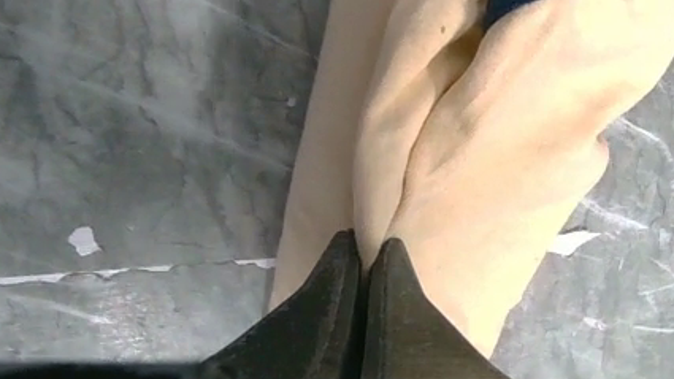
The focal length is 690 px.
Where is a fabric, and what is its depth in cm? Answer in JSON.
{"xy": [509, 26], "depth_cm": 13.0}
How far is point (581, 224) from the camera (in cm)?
22.1
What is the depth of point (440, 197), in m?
0.139
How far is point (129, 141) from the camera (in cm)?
16.3
